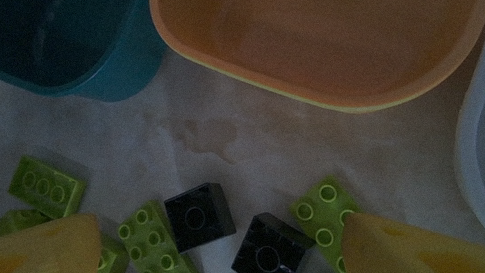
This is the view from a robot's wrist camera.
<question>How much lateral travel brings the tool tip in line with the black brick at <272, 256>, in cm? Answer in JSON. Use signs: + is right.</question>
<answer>{"right_cm": 2.7}</answer>
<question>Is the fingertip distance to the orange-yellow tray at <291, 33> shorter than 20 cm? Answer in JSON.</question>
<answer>{"result": true}</answer>
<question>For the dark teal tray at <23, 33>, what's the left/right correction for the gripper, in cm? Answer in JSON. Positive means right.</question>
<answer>{"right_cm": -17.2}</answer>
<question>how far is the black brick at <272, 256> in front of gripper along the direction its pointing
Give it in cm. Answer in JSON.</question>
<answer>{"result_cm": 5.8}</answer>
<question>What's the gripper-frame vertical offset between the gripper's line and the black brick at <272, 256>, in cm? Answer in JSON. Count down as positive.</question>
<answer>{"down_cm": 7.9}</answer>
